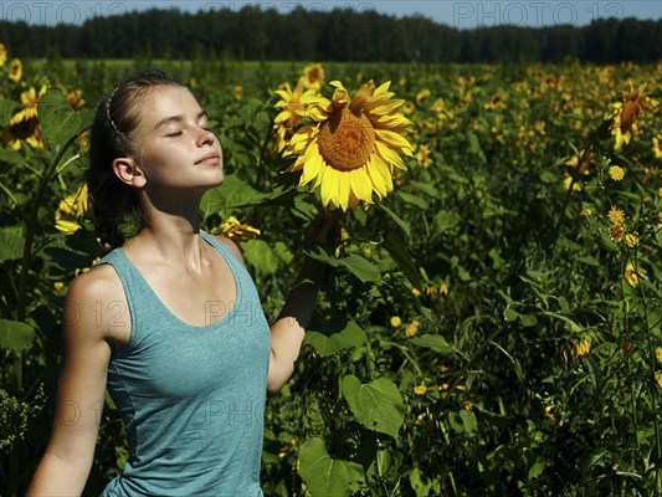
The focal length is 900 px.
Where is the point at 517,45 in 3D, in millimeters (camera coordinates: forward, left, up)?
(38289, -7913, 8626)

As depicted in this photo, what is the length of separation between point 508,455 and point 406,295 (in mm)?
812

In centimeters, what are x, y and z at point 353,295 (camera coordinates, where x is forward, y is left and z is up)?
(202, -5, -10)

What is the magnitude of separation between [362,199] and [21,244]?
1.19 m

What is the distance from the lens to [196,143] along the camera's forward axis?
5.13ft

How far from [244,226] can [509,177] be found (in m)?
4.17

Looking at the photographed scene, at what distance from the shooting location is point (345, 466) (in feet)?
6.92

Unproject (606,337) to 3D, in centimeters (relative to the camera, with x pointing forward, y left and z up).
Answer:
(245, -75, -24)

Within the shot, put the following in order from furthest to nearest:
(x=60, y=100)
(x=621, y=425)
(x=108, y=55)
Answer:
1. (x=108, y=55)
2. (x=621, y=425)
3. (x=60, y=100)

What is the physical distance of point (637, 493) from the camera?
2238mm

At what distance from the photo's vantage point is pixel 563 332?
2812 mm

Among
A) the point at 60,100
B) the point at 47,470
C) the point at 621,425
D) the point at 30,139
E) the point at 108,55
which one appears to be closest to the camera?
the point at 47,470

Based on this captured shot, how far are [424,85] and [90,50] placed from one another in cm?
2885

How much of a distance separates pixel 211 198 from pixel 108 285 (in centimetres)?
102

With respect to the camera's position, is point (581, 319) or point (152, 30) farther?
point (152, 30)

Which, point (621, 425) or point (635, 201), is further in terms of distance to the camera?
point (635, 201)

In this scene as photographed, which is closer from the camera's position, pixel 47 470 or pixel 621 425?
pixel 47 470

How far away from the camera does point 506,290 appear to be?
10.7 ft

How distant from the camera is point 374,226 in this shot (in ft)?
14.7

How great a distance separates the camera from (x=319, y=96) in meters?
1.84

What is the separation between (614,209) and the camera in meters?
2.27

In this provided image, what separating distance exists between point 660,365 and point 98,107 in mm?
1556

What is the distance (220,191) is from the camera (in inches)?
103
